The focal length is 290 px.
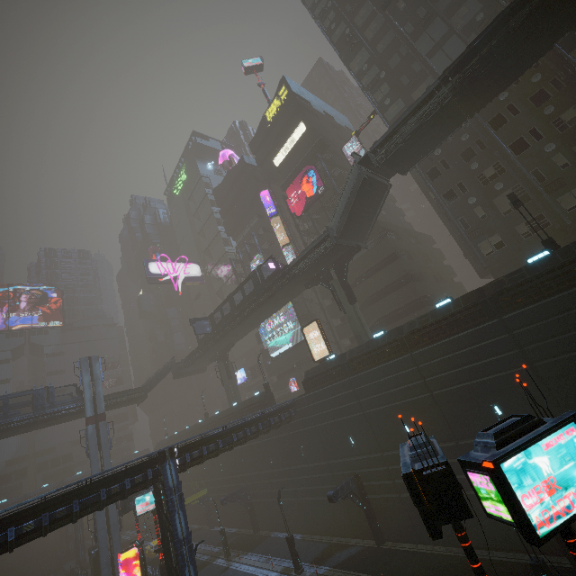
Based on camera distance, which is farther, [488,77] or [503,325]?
[488,77]

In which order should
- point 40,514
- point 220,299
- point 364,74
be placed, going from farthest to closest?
point 220,299 → point 364,74 → point 40,514

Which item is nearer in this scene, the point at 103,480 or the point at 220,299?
the point at 103,480

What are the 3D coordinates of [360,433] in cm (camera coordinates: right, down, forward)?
(599, 1202, 2381)

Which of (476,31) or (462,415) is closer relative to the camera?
(462,415)

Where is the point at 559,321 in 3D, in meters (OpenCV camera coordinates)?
(14.02, 1.74, 14.88)

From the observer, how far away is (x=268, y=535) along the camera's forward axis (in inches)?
1241

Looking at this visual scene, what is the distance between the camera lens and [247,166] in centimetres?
5394

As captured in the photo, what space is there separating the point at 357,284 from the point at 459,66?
2363 centimetres

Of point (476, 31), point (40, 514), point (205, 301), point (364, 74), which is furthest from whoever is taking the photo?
point (205, 301)

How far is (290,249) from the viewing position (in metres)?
45.8

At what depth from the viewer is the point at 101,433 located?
37156 millimetres

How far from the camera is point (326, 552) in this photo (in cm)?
2388

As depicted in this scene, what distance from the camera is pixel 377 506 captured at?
73.9 feet

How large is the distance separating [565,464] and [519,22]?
908 inches

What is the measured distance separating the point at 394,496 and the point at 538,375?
13.5m

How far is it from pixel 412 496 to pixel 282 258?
4536 cm

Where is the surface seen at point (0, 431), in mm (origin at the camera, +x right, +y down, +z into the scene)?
(-32980, 16464, 33031)

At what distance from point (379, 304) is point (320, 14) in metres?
39.1

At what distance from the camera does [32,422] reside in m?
35.0

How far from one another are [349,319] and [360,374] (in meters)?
5.83

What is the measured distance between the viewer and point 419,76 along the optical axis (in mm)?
30859

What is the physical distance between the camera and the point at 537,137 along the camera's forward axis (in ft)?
75.4
